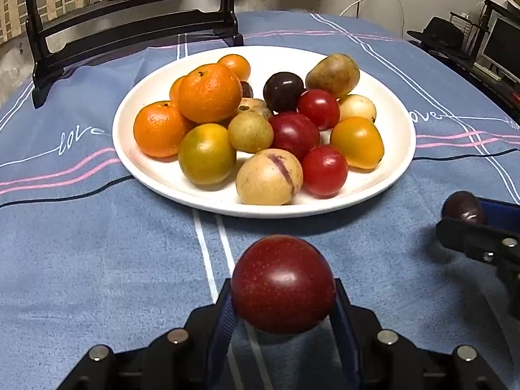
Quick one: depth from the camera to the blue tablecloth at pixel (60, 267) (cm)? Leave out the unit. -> 13.3
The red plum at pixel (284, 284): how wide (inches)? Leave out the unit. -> 1.6
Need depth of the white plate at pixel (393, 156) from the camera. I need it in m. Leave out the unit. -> 0.194
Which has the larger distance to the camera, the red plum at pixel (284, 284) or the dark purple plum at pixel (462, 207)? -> dark purple plum
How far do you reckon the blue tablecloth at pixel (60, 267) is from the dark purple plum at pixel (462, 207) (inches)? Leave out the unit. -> 9.9
